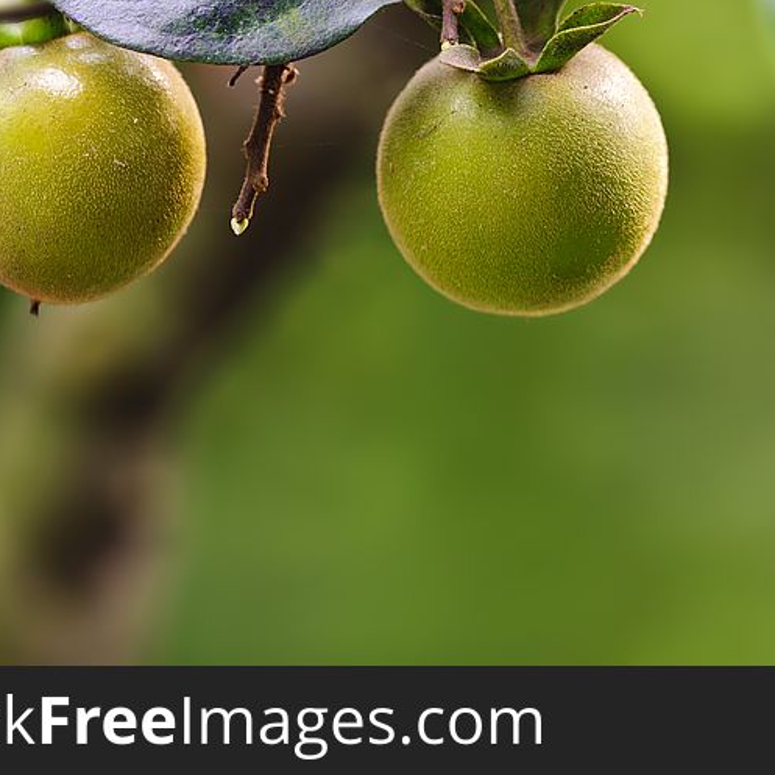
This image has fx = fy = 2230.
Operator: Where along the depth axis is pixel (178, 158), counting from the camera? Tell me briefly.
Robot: The depth is 32.5 cm.
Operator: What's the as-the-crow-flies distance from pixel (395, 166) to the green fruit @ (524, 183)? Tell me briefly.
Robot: They're about 2.0 cm apart.
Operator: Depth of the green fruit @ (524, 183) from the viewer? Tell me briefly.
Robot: It's 31.5 cm away.
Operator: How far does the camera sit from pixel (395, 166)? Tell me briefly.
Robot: 32.2 cm, roughly.
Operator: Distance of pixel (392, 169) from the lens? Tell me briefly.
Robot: Somewhere near 32.3 cm.
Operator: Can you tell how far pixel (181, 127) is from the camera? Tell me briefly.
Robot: About 32.5 cm from the camera.
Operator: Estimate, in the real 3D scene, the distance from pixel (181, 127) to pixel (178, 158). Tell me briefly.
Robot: approx 0.5 cm
